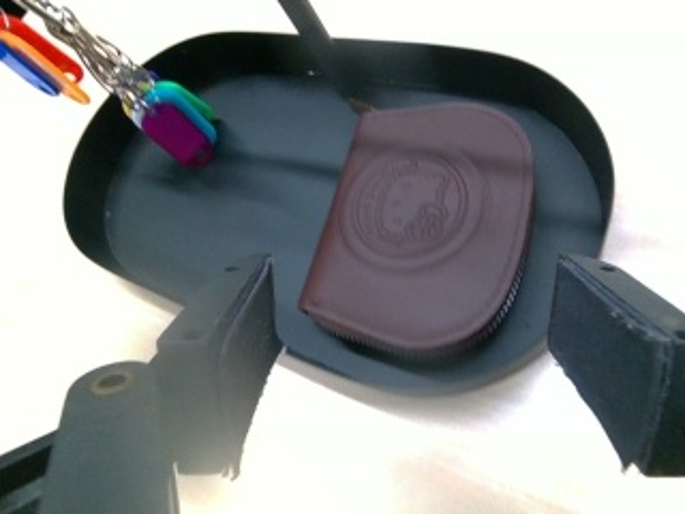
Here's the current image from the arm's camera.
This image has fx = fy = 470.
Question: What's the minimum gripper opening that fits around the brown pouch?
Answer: Approximately 8.4 centimeters.

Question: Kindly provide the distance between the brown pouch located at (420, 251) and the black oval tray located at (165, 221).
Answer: Approximately 16.5 centimeters.

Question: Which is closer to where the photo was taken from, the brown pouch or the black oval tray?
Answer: The brown pouch.

